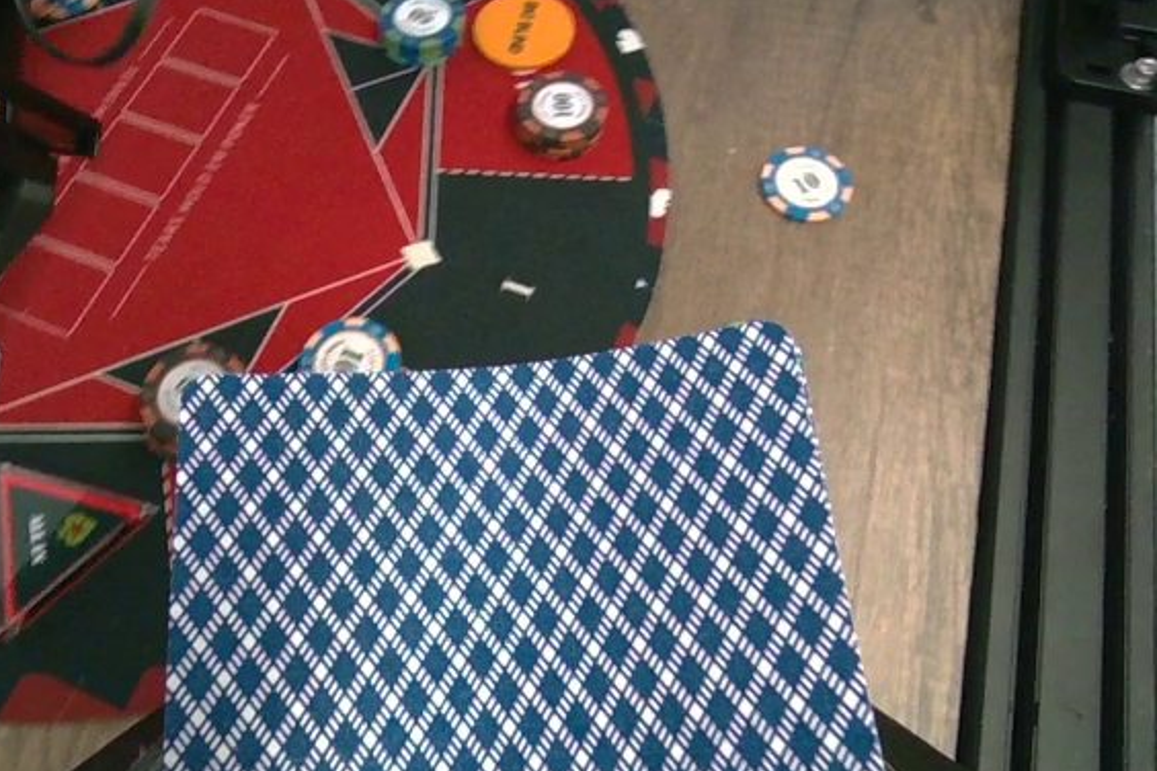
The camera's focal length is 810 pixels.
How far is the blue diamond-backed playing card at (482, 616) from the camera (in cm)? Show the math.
Physical size: about 6.0 cm
Endpoints: (171, 616), (848, 616)
Size in pixels = 848 - 171 = 677 px
Depth = focal length * physical size / size in pixels = 810 * 6.0 / 677 = 7.2 cm
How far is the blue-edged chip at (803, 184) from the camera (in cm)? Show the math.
Physical size: about 4.1 cm
Endpoints: (759, 180), (851, 189)
Size in pixels = sqrt((851 - 759)^2 + (189 - 180)^2) = 92 px
Depth = focal length * physical size / size in pixels = 810 * 4.1 / 92 = 36.1 cm
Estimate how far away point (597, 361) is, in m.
0.08
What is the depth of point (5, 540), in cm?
30.2
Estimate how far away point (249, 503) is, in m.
0.08
